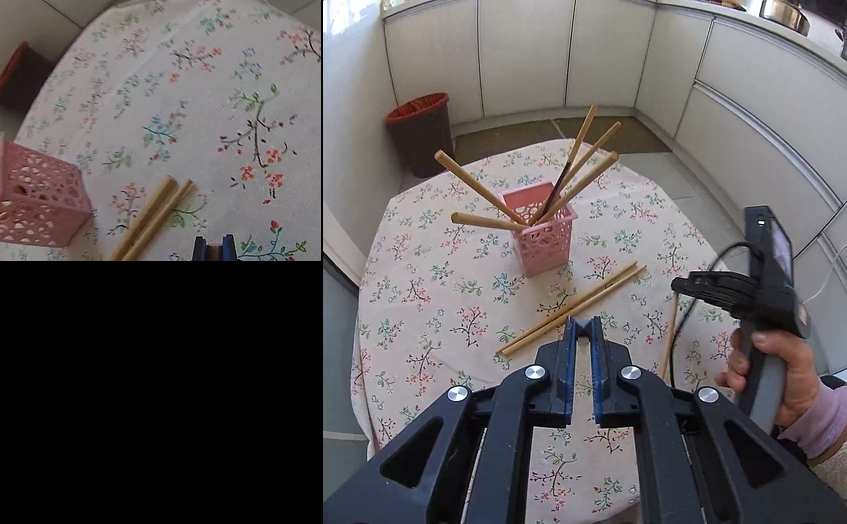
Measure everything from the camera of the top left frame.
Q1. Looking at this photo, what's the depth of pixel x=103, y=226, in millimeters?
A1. 217 millimeters

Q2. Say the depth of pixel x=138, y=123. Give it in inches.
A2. 9.4 inches

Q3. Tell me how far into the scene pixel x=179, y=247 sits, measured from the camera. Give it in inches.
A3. 6.3 inches

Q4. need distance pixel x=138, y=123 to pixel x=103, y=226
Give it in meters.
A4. 0.100 meters

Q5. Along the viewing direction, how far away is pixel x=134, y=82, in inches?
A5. 10.7 inches

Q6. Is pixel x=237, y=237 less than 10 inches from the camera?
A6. yes

